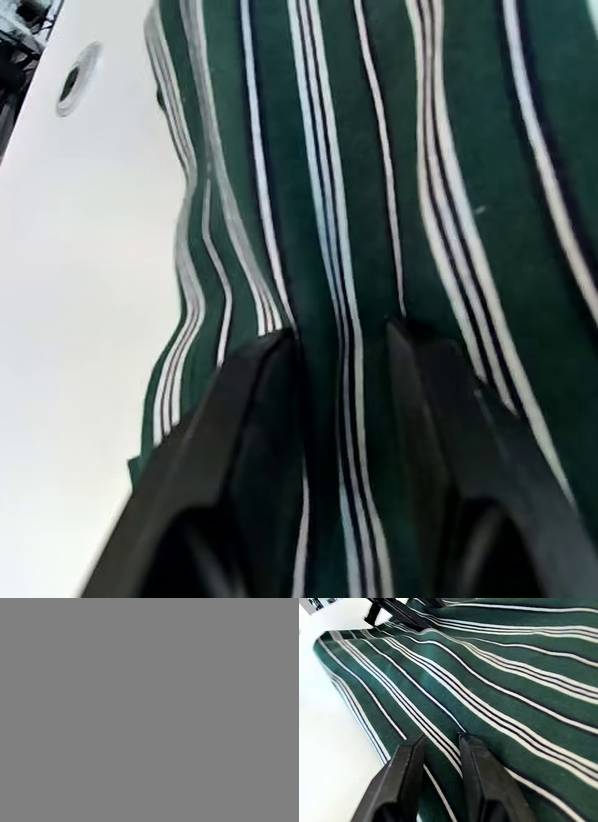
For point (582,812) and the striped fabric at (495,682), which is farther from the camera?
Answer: the striped fabric at (495,682)
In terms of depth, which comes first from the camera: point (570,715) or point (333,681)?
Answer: point (570,715)
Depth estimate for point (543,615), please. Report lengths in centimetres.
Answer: 12.8 cm
